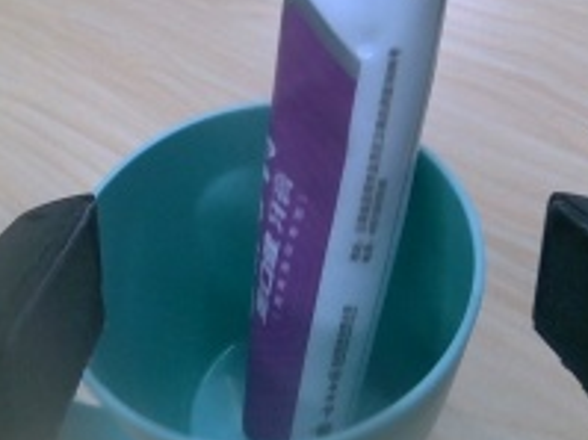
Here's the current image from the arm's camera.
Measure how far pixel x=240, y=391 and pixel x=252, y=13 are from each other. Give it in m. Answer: Just about 0.227 m.
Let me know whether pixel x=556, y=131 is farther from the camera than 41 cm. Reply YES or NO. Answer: NO.
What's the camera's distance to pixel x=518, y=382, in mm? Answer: The camera is 216 mm from pixel x=518, y=382.
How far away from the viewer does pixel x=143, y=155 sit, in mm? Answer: It's roughly 151 mm from the lens.
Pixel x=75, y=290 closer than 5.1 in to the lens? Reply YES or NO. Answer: YES.
